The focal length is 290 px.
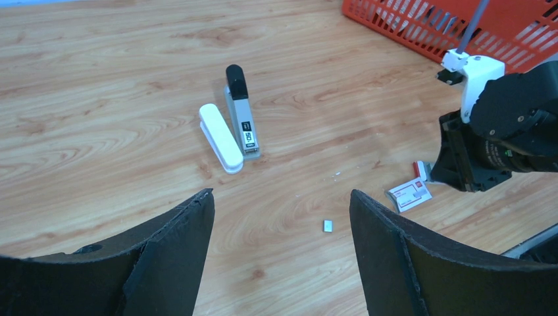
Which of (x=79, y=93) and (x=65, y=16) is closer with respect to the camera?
(x=79, y=93)

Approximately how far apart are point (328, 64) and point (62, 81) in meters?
0.470

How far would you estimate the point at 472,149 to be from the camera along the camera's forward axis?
0.323m

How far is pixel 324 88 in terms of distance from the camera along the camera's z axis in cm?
54.0

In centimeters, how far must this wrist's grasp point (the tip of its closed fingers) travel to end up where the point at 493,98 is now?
20.9

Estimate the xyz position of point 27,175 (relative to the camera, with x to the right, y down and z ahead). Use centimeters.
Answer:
(-35.5, 2.0, 38.9)

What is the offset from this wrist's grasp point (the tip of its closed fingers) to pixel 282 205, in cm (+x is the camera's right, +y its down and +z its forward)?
(-0.1, 4.9, 27.7)

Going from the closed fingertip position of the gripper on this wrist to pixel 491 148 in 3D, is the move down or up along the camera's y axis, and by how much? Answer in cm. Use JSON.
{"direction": "up", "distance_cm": 3.1}

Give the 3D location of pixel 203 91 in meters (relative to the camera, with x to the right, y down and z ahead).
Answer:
(-0.140, -0.120, 0.495)

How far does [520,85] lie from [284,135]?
320 mm

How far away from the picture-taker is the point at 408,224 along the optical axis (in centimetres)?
9.9

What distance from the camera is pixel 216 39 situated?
0.555 metres

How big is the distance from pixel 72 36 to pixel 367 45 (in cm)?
57.1

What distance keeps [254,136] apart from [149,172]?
6.41 inches

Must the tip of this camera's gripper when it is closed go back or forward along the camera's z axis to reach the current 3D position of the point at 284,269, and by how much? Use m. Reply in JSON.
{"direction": "forward", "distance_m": 0.237}

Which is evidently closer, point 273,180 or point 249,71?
point 273,180

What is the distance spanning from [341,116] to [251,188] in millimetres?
216

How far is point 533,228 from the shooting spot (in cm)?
47.4

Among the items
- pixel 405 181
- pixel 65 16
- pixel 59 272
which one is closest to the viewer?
pixel 59 272

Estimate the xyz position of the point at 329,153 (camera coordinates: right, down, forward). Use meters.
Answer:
(0.076, -0.013, 0.479)

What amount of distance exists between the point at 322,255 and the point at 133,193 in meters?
0.280

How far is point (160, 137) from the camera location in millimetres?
445

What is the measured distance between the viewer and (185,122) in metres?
0.463

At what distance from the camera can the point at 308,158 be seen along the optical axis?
469 mm

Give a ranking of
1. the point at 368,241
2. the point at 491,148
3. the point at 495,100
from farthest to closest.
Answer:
the point at 491,148, the point at 495,100, the point at 368,241

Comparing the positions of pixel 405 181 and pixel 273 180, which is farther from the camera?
pixel 405 181

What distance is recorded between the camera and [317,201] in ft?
1.436
